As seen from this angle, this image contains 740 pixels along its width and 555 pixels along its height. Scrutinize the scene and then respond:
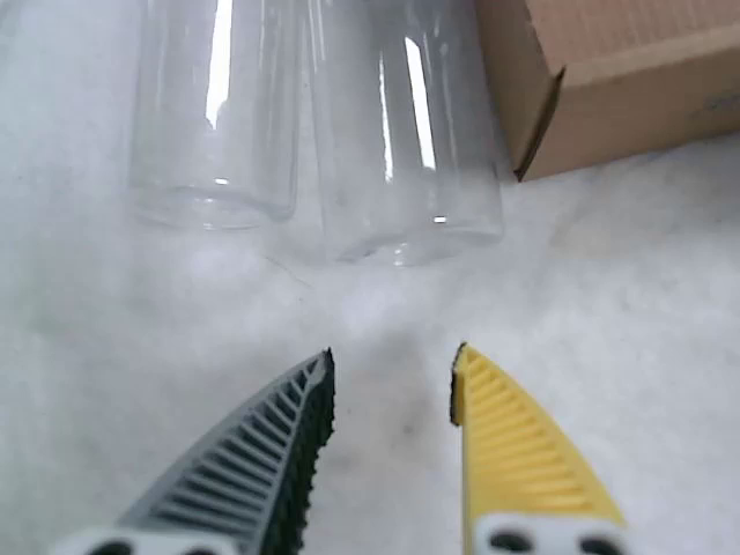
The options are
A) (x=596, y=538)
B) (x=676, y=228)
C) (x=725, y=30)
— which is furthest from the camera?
(x=676, y=228)

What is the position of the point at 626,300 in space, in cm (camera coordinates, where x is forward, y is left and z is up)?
(18.1, -8.8, -0.6)

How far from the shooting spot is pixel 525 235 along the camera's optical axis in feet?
0.622

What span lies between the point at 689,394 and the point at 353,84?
0.153m

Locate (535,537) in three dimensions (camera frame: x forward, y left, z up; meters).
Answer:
(0.074, -0.023, -0.036)

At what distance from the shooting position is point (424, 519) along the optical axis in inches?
7.09

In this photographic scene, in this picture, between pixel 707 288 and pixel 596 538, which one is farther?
pixel 707 288

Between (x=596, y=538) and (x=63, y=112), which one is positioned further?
(x=63, y=112)

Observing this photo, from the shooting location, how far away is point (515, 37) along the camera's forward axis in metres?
0.154

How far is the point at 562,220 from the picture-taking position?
188 mm

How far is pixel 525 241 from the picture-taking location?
18.9 cm

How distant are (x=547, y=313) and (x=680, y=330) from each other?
0.043m

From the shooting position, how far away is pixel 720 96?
154 mm

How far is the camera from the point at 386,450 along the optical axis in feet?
0.607

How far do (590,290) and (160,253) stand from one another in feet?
0.531

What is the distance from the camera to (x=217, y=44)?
17.8 centimetres

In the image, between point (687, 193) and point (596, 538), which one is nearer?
point (596, 538)

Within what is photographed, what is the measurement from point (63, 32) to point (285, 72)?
11.0 cm

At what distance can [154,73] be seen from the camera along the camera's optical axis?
0.195 meters

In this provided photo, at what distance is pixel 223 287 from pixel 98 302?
0.052 metres

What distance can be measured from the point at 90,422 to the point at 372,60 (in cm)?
16.9

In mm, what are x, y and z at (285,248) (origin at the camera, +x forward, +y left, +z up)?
(198, 33, 13)

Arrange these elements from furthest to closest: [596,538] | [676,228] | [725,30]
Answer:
[676,228] → [725,30] → [596,538]
